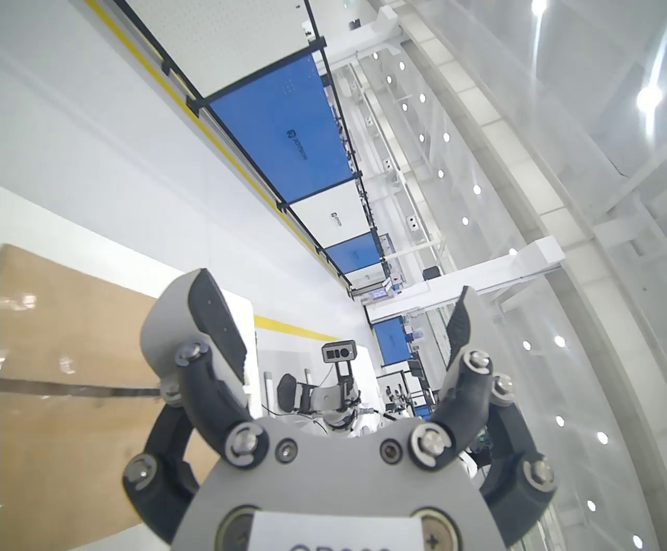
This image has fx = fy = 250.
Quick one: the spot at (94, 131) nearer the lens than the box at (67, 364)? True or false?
false
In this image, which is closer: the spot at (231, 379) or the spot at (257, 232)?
The spot at (231, 379) is nearer.
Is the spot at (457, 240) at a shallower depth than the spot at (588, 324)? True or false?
false
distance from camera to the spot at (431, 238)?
Somewhere near 7.18 meters.
